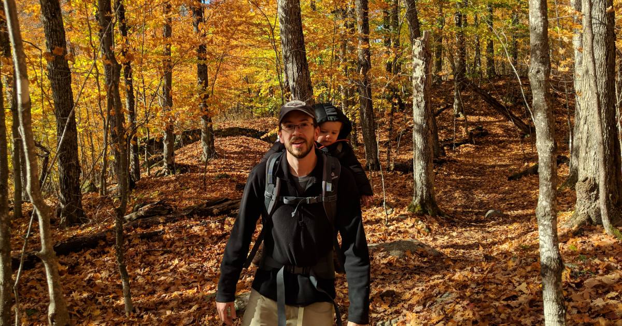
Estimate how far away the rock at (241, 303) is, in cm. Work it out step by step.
Edge pixels: (243, 292), (237, 316)
Actual size: about 33.9 cm
Size in the image = sqrt((243 - 237)^2 + (316 - 292)^2) = 25 px
Focal length: about 380 px
Depth = focal length * actual size / size in the image = 380 * 33.9 / 25 = 515.3 cm
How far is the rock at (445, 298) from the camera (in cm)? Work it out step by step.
Edge pixels: (436, 301), (456, 294)
Actual size: about 26.8 cm
Size in the image = sqrt((456 - 436)^2 + (301 - 294)^2) = 21 px
Depth = focal length * actual size / size in the image = 380 * 26.8 / 21 = 485.0 cm
